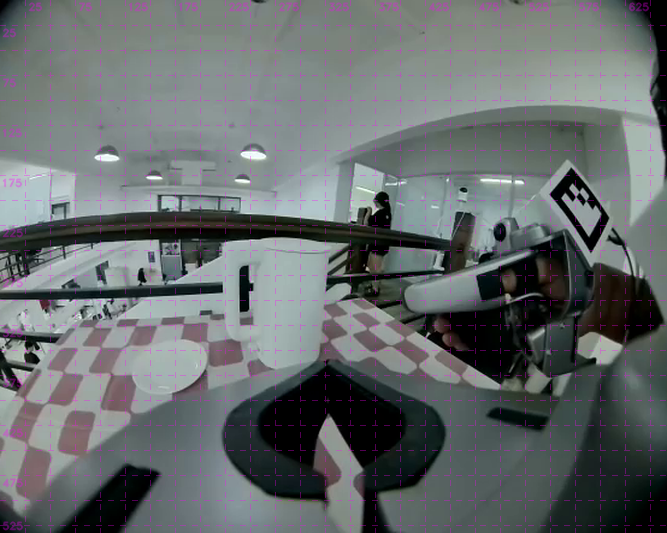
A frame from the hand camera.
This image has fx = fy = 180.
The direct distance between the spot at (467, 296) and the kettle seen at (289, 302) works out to 0.243 metres.
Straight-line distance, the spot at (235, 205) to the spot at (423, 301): 6.707 metres.
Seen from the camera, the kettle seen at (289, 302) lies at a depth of 0.286 metres.
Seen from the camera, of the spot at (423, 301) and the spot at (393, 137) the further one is the spot at (393, 137).
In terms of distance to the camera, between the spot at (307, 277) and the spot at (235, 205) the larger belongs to the spot at (235, 205).
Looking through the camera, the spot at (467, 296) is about 0.114 metres away.
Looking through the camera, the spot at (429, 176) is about 3.536 metres away.
